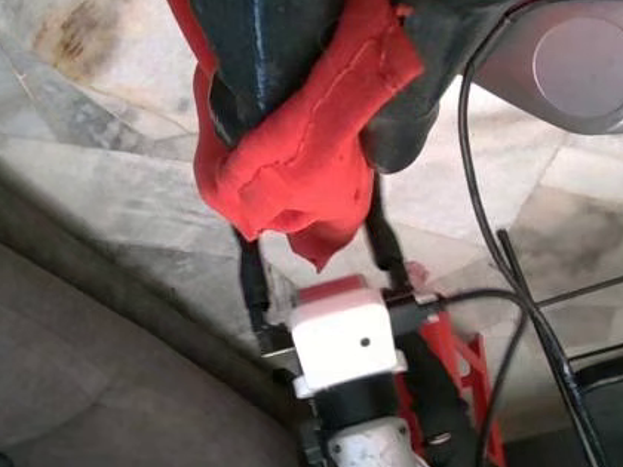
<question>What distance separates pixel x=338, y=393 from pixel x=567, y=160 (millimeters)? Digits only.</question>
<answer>1090</answer>
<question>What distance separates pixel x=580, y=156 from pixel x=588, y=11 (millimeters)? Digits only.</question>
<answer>1024</answer>
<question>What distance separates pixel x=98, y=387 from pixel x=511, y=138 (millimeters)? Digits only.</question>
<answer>919</answer>
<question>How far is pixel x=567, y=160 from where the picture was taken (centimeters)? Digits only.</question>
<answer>121.1</answer>
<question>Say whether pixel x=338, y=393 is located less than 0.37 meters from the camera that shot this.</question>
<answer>Yep.</answer>
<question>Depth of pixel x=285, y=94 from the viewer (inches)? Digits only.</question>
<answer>2.5</answer>
